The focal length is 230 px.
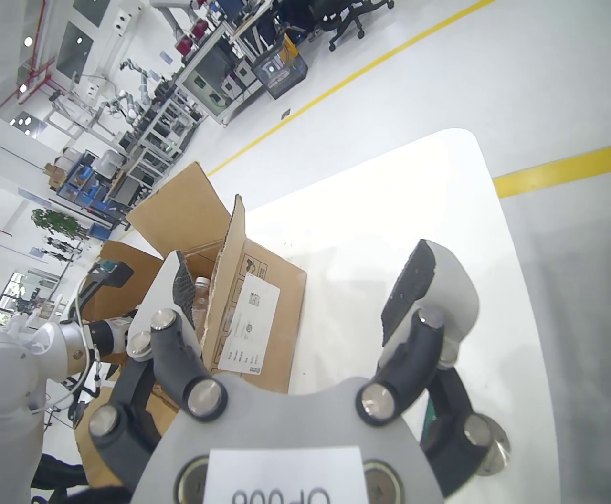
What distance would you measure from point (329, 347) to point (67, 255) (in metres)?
8.07

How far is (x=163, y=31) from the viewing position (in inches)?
177.34

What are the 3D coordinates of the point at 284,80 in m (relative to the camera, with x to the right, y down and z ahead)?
(-0.137, -1.833, 2.503)

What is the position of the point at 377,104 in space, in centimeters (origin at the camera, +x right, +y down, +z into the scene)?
(55.2, -95.0, 151.3)

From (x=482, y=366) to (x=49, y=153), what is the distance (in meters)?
7.63

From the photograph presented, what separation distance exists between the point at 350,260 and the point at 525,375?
25.6 centimetres

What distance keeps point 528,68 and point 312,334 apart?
1554mm

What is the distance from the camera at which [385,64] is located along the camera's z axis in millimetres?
1654

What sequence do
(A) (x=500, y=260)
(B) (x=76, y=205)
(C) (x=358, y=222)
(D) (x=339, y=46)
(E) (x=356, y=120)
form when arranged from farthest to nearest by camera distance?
(B) (x=76, y=205) → (D) (x=339, y=46) → (E) (x=356, y=120) → (C) (x=358, y=222) → (A) (x=500, y=260)

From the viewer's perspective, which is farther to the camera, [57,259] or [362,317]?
[57,259]

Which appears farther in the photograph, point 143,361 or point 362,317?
point 362,317

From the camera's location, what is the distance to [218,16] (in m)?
2.70

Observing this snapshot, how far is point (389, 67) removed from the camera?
160.4 cm

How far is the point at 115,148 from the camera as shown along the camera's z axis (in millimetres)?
4774

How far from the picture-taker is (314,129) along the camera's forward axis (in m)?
1.87

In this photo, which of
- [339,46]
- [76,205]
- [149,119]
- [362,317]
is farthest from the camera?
[76,205]

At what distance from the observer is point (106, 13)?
416.0 centimetres

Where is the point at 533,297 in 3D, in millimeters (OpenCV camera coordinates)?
(726, 164, 636)

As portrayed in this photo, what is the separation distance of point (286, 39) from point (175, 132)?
11.010ft

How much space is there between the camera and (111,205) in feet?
16.22

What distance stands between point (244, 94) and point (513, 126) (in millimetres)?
3099

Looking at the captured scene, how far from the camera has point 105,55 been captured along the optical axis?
4662 mm
